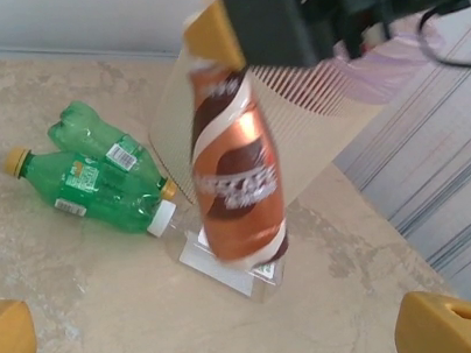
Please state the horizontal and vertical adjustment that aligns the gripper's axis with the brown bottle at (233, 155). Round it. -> right: 1 centimeter, down: 5 centimeters
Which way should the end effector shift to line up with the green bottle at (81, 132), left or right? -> left
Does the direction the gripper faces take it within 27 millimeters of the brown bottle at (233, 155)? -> no
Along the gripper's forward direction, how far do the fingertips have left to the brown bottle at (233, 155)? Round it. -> ~17 centimeters
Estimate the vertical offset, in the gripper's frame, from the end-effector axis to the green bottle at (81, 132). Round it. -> down: 14 centimeters
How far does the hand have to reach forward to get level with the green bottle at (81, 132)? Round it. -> ~40 centimeters
